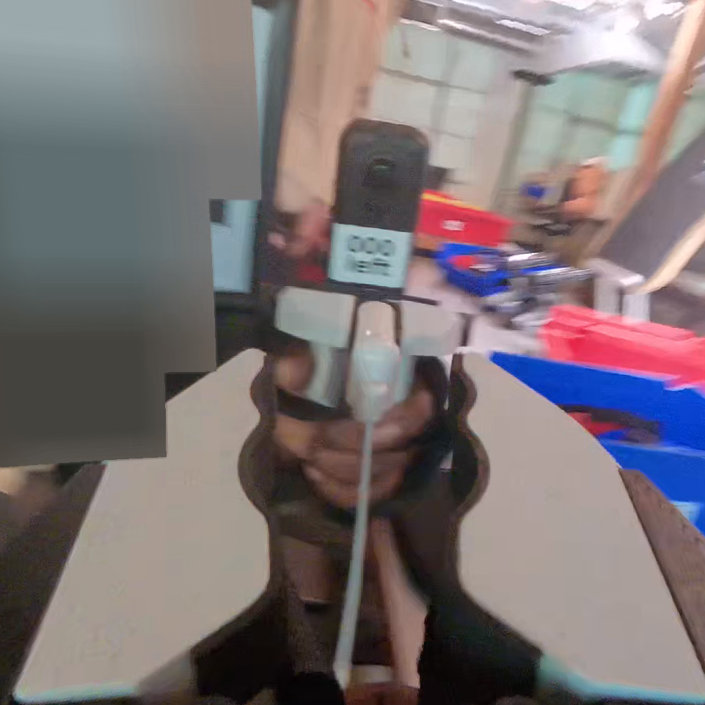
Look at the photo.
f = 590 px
Prompt: Depth of the blue bin near (689, 454) from the viewer?
Response: 50.1 centimetres

Prompt: From the camera's point of view, is the surface at (579, 228) or the surface at (427, 447) farther away?
Response: the surface at (579, 228)

Prompt: Does the surface at (209, 655) or the surface at (387, 529) sit farther from the camera?
Response: the surface at (387, 529)

Prompt: the depth at the surface at (325, 506)?
Response: 31.2 centimetres

Prompt: How long would a straight line from the blue bin near (689, 454) to the surface at (325, 506) be?
Response: 36.1 centimetres

Prompt: What depth would a depth sensor at the camera report for the surface at (146, 567)?
Response: 7.4 centimetres

Prompt: Using depth, how far is the surface at (146, 567) from the surface at (387, 529)?
Response: 43.6 centimetres

Prompt: What's the depth to the surface at (369, 210)?
Response: 30.2 centimetres

